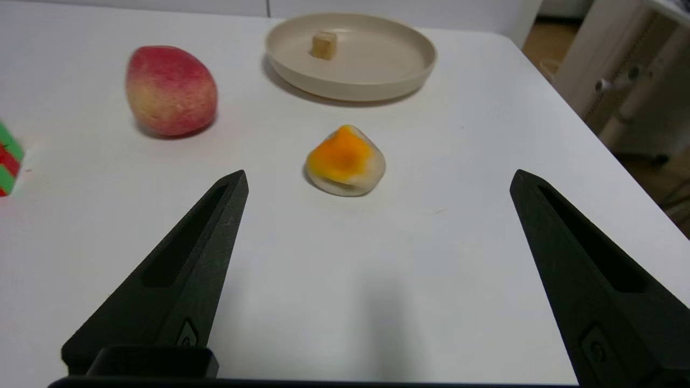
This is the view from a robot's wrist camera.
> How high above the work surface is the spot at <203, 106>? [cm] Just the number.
3.1
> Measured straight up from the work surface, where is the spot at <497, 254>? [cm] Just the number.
0.0
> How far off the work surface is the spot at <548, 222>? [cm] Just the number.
13.8
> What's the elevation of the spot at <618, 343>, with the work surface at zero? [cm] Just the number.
14.2
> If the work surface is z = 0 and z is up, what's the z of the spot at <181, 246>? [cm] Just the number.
13.2
